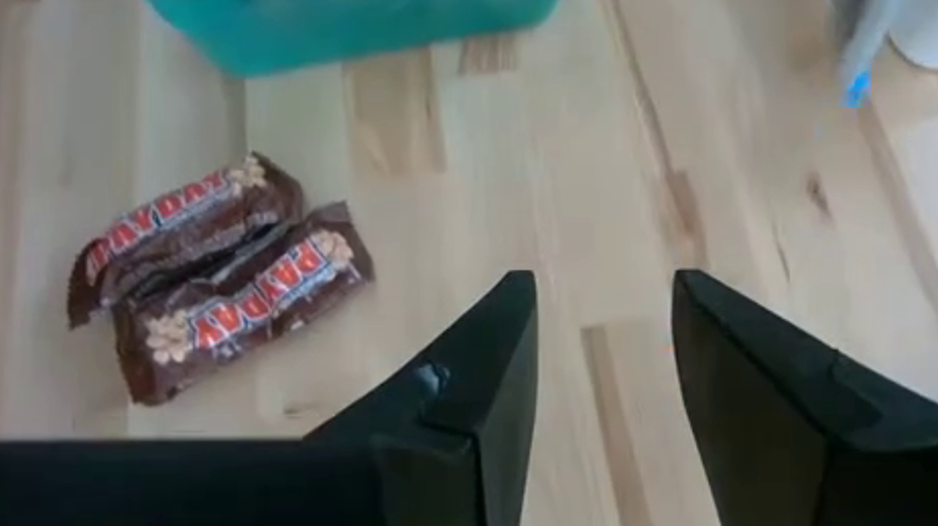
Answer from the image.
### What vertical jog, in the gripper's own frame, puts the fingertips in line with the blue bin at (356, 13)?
0.028 meters up.

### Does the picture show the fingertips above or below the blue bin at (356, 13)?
Below.

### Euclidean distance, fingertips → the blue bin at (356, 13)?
0.221 meters.

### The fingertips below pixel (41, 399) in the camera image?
No.

